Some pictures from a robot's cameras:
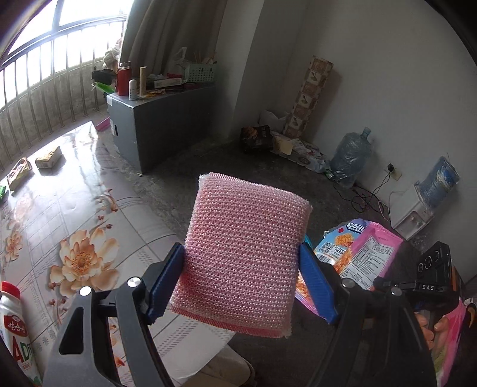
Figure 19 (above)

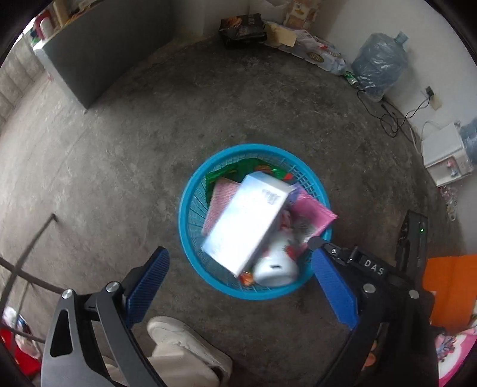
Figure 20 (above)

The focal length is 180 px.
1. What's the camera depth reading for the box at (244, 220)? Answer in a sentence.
The camera's distance to the box at (244, 220) comes out to 27.4 cm.
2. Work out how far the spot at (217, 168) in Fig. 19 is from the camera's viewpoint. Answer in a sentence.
Judging by eye, the spot at (217, 168) in Fig. 19 is 105.4 cm from the camera.
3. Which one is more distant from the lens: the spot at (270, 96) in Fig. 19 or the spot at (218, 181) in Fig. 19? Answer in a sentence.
Between the spot at (270, 96) in Fig. 19 and the spot at (218, 181) in Fig. 19, the greater distance from the camera belongs to the spot at (270, 96) in Fig. 19.
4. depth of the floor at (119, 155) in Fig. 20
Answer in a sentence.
The estimated depth of the floor at (119, 155) in Fig. 20 from the camera is 46.6 cm.
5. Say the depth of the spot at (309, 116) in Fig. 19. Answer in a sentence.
The spot at (309, 116) in Fig. 19 appears at a camera distance of 121.5 cm.
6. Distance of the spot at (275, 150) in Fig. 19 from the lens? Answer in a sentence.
The spot at (275, 150) in Fig. 19 has a depth from the camera of 121.3 cm.
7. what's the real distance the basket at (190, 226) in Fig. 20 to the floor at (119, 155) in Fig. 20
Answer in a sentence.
The basket at (190, 226) in Fig. 20 and the floor at (119, 155) in Fig. 20 sit about 39.0 cm from each other.
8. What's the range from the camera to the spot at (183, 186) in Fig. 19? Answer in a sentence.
Seen from the camera, the spot at (183, 186) in Fig. 19 lies at a depth of 91.0 cm.
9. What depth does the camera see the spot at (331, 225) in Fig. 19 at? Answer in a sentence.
The depth at the spot at (331, 225) in Fig. 19 is 96.6 cm.
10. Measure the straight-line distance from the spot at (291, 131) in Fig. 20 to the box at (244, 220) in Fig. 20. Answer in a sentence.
Between the spot at (291, 131) in Fig. 20 and the box at (244, 220) in Fig. 20, the distance is 41.6 cm.
